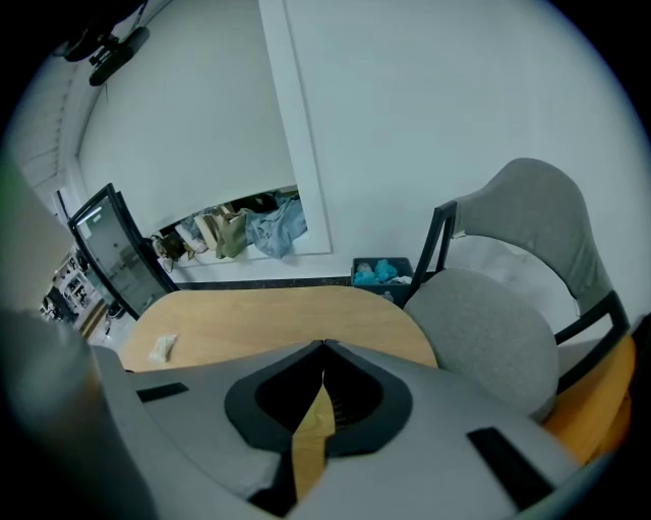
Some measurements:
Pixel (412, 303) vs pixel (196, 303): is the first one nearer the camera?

Yes.

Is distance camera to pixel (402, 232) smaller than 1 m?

Yes.

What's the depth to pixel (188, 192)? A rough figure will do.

Around 0.83 m.

